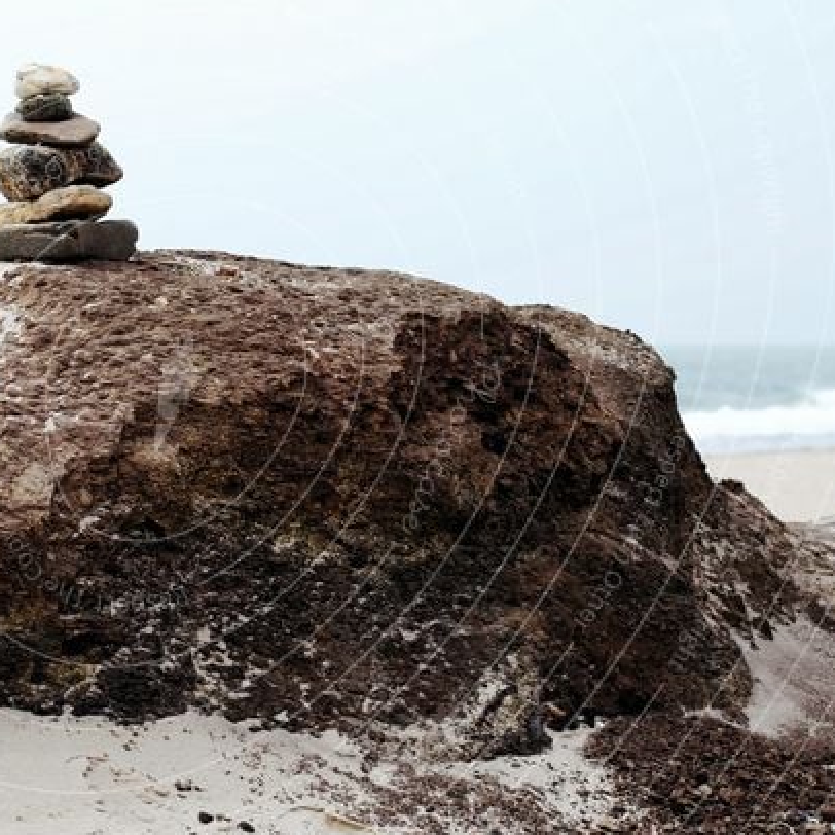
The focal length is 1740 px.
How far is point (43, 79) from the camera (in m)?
10.461
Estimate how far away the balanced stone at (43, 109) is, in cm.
1046.1
